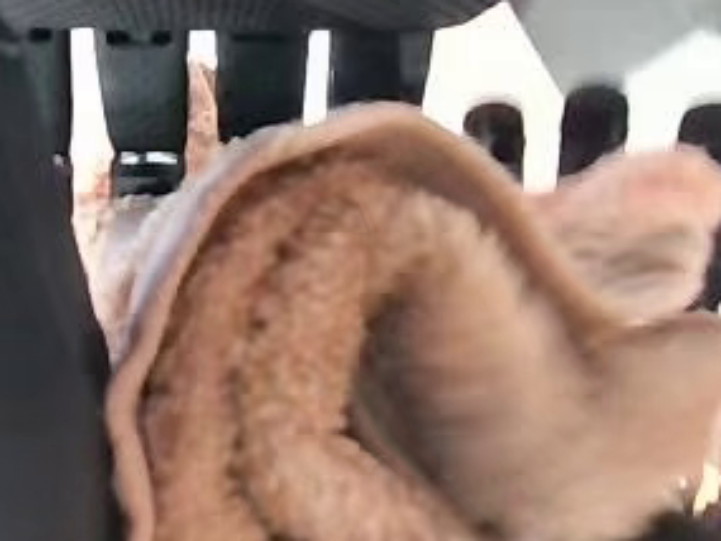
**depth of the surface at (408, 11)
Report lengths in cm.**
10.3

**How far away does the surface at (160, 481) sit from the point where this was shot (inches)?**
3.3

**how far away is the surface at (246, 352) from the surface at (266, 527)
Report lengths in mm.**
20

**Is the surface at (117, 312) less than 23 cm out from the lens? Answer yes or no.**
yes

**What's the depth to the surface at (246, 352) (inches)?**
3.4

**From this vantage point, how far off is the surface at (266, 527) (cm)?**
8.8

